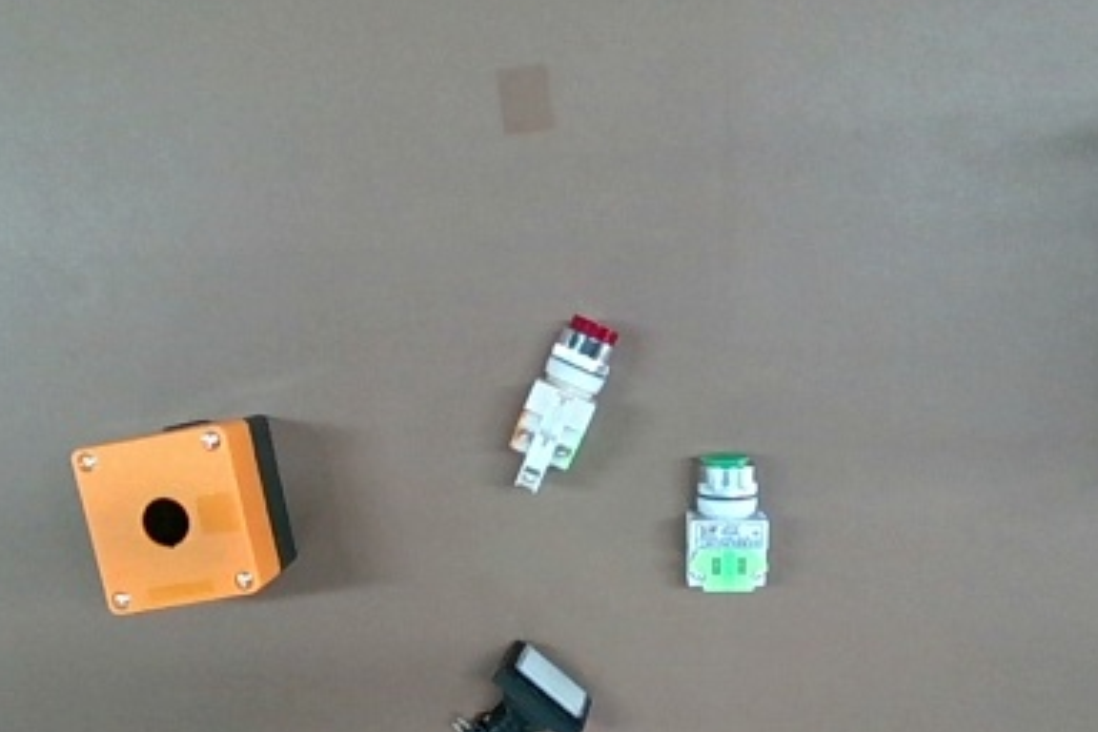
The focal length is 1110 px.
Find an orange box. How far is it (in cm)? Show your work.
Location: (184, 510)
Opposite edges: (93, 537), (280, 496)
Span in pixels = sqrt((280 - 93)**2 + (537 - 496)**2) = 191 px
True span ~ 8.4 cm
Distance = focal length * true span / span in pixels = 1110 * 8.4 / 191 = 48.8 cm
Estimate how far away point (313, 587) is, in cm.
55.9
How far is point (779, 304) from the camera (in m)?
0.528
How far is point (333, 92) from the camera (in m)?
0.516
